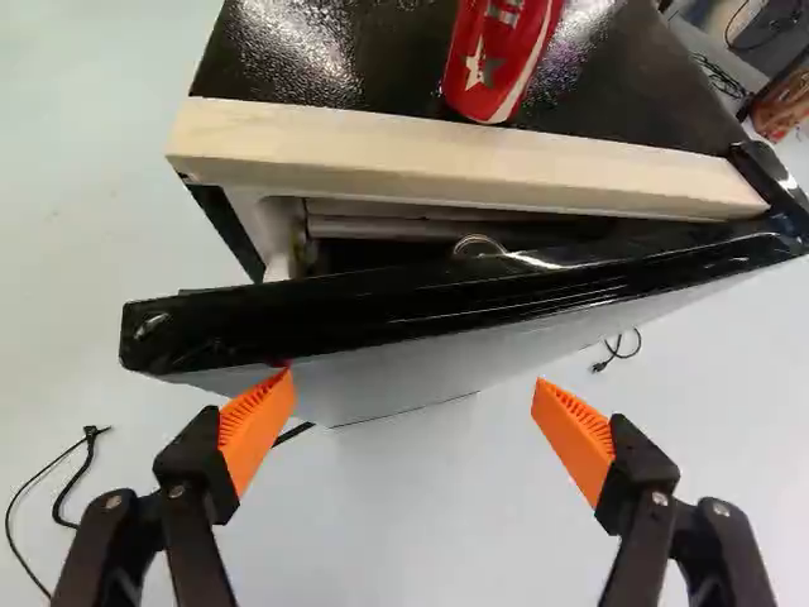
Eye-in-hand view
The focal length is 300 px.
The width of the pale wooden strip is six centimetres.
From the lens, the pale wooden strip is about twenty-one centimetres away.
In the real scene, the pale wooden strip and the red can are separated by six centimetres, point to point.
